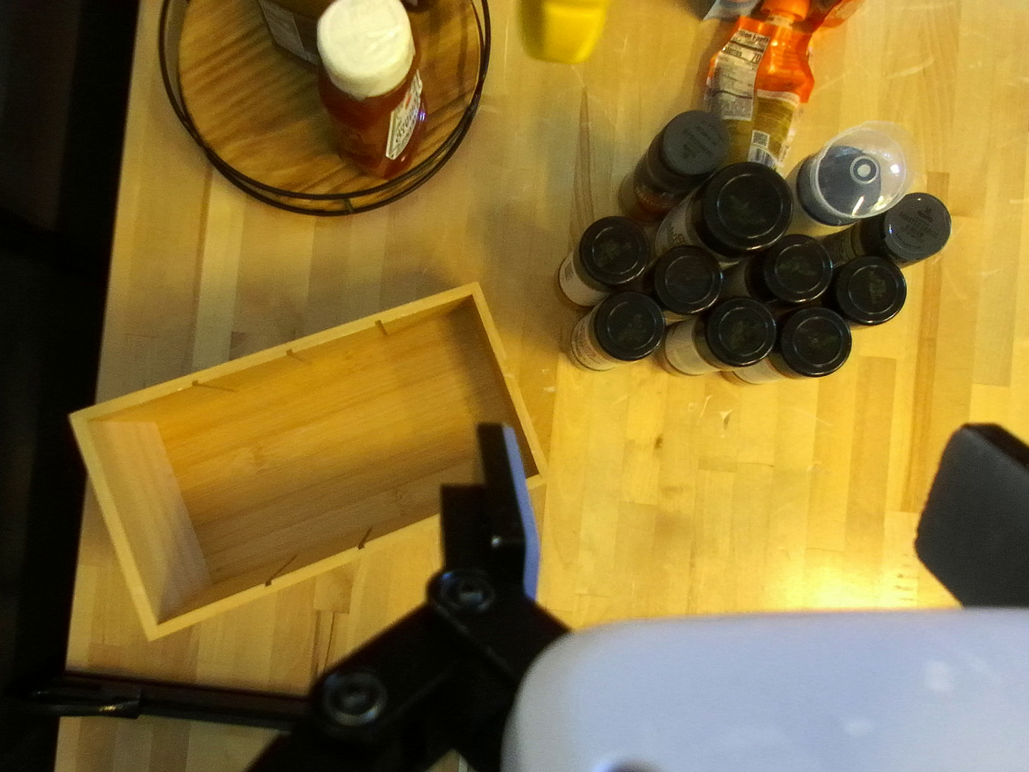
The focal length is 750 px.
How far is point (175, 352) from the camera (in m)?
0.587
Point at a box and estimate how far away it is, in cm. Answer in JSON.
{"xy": [279, 457], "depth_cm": 57.2}
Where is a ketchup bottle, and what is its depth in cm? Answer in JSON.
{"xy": [369, 52], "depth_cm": 40.0}
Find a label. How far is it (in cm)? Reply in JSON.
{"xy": [407, 111], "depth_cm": 46.2}
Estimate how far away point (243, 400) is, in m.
0.570
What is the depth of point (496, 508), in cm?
11.8
